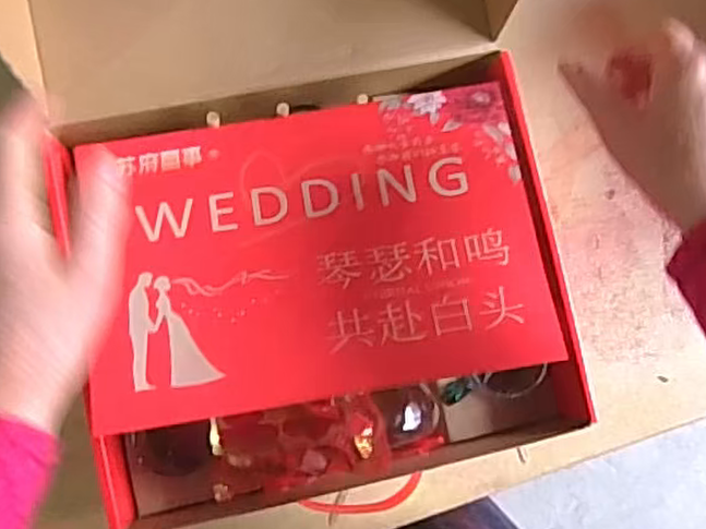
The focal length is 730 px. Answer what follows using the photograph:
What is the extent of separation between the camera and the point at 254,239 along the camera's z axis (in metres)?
0.49

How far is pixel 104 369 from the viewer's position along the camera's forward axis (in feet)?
1.50

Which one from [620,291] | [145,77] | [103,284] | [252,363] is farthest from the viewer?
[620,291]

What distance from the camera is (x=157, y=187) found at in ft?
1.63

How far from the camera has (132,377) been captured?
0.46m

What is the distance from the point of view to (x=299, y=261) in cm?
48.3

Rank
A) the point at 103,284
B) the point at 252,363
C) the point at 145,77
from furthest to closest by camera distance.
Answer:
the point at 145,77, the point at 252,363, the point at 103,284

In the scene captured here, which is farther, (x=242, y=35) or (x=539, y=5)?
(x=539, y=5)

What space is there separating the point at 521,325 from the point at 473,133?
0.14 metres

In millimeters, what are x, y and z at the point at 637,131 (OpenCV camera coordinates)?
(151, -71, 395)

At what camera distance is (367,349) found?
1.538 ft

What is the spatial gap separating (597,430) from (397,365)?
0.25 metres

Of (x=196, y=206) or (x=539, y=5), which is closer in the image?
(x=196, y=206)

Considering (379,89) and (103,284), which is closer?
(103,284)

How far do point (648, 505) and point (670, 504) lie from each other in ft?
0.16

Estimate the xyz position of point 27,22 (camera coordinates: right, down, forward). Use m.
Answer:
(-0.220, -0.164, 0.490)

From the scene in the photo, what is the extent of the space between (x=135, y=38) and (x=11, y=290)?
10.43 inches

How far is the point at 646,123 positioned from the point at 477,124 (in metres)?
0.14

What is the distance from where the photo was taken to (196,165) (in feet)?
1.66

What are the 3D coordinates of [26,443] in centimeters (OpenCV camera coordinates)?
(-14.0, 7.7, 31.1)

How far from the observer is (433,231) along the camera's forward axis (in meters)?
0.49

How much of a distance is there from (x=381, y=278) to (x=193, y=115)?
6.96 inches

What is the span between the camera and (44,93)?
0.49 metres
